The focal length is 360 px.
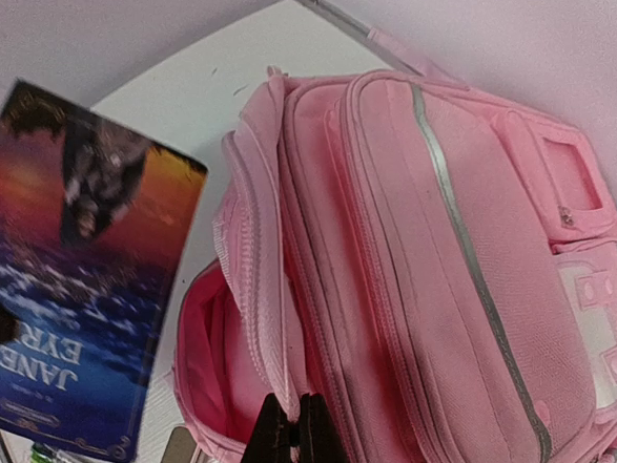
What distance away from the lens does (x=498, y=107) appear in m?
0.285

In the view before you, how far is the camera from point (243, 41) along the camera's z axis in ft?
1.648

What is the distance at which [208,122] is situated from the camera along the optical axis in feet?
1.437

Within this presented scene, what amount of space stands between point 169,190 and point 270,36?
0.399m

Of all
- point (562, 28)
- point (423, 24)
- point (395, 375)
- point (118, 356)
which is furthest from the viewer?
point (423, 24)

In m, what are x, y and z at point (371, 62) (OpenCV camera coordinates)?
(0.090, -0.238, 0.467)

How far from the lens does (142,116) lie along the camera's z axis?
0.454 metres

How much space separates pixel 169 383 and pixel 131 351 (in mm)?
145

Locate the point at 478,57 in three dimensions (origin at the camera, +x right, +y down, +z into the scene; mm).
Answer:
(216, -219, 387)

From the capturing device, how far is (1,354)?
151 mm

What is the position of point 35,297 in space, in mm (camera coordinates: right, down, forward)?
(-158, 39, 167)

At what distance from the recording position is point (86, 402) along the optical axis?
0.173m

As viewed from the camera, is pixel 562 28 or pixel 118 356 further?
pixel 562 28

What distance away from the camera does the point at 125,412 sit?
0.186 meters

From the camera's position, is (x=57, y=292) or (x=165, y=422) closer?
(x=57, y=292)

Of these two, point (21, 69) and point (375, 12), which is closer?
point (21, 69)

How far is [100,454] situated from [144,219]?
15.3 centimetres

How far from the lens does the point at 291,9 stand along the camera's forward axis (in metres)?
0.532

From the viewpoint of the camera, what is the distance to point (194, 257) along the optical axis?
0.365 metres

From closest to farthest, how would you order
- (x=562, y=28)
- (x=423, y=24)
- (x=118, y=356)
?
1. (x=118, y=356)
2. (x=562, y=28)
3. (x=423, y=24)

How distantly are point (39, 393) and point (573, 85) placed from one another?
525 millimetres

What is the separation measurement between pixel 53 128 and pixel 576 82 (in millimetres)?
463

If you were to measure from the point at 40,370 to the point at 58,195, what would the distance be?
4.13 inches
